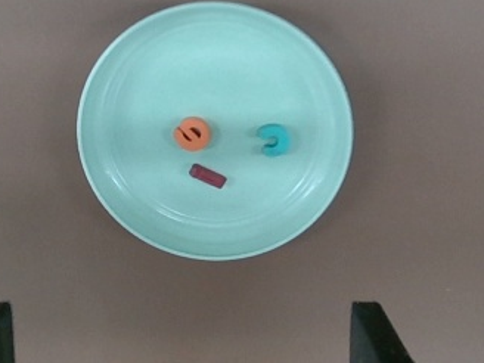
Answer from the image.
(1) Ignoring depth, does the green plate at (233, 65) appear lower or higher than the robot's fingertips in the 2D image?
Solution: higher
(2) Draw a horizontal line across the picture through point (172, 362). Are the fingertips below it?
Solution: no
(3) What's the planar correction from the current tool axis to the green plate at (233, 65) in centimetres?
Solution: right: 2.0 and up: 6.3
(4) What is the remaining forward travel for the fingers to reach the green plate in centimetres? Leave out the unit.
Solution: 26.1
